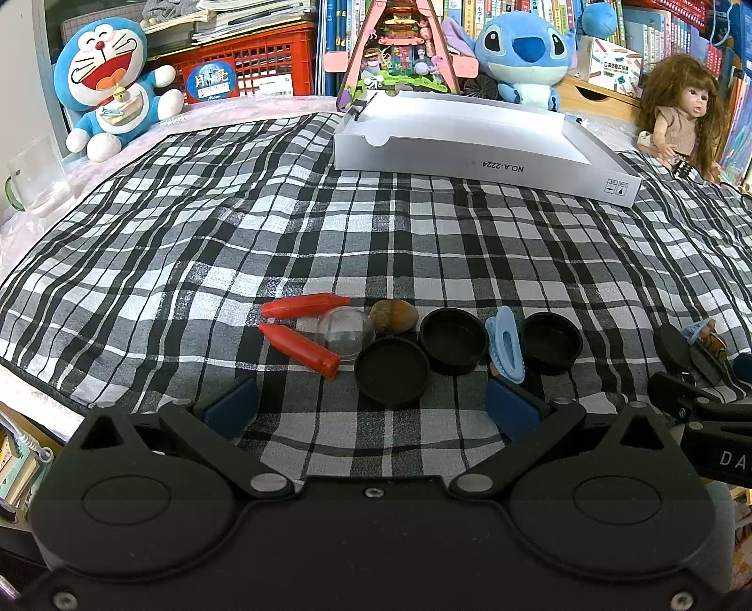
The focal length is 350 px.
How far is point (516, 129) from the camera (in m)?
0.409
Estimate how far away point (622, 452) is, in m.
0.057
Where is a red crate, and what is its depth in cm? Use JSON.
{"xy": [254, 65], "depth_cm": 48.5}
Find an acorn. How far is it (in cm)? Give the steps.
Pixel: (394, 316)
Opposite edges: (368, 318), (419, 316)
Apparent size = √((419 − 368)² + (318 − 316)²) = 51 px
True size ≈ 2.5 cm
Depth = focal length × true size ÷ apparent size = 350 × 2.5 ÷ 51 = 17.2 cm
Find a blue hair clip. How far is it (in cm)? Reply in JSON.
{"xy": [505, 344], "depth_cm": 16.0}
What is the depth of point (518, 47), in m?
0.366
